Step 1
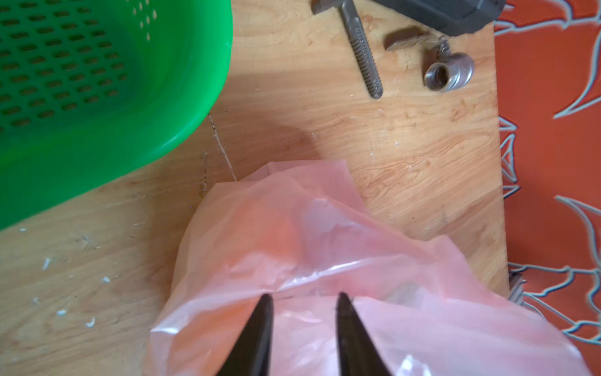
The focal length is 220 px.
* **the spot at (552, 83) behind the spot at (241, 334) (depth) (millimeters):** 363
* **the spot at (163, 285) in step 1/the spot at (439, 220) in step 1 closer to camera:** spot at (163, 285) in step 1
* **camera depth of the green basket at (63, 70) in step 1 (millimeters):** 136
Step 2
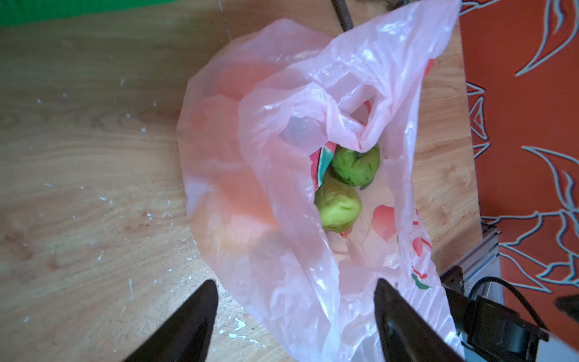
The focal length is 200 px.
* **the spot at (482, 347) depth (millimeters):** 329
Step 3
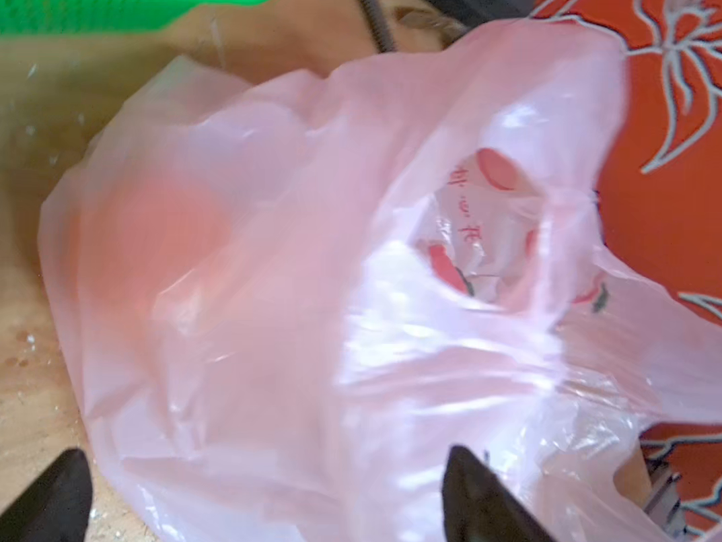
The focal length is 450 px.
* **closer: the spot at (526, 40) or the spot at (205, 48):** spot at (526, 40)
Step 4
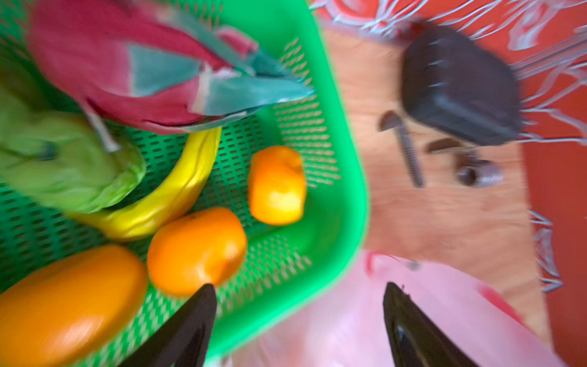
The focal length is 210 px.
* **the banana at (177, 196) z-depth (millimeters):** 181
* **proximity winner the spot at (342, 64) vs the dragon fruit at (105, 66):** dragon fruit at (105, 66)
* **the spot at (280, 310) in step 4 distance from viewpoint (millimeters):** 144
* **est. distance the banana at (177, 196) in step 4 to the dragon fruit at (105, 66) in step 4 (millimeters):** 99
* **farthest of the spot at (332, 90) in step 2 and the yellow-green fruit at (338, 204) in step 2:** yellow-green fruit at (338, 204) in step 2
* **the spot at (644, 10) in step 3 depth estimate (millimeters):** 696
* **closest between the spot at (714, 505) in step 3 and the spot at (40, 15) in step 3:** spot at (40, 15) in step 3
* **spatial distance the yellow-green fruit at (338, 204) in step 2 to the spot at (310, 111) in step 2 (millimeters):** 126
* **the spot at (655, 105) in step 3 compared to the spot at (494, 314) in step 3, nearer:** spot at (494, 314) in step 3
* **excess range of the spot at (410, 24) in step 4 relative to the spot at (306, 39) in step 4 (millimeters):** 181
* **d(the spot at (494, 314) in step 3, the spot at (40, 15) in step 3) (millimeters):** 228
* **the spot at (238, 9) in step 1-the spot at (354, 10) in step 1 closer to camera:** spot at (238, 9) in step 1
